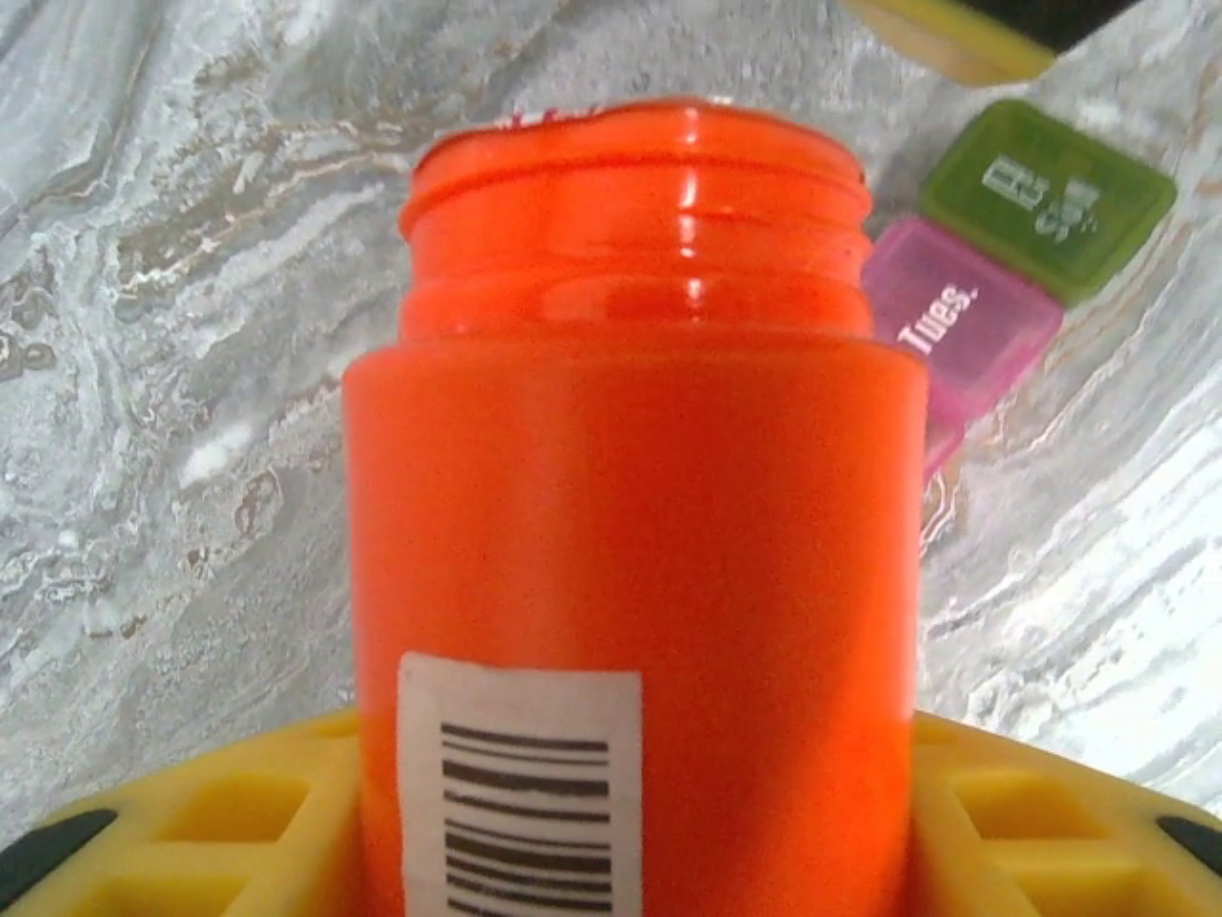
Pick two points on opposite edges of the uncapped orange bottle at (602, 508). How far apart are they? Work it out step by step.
Physical size: about 4.9 cm
Endpoints: (350, 508), (919, 508)
Apparent size = 919 - 350 = 569 px
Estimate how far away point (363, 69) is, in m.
0.243
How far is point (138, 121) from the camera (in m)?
0.277
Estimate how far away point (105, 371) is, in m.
0.265
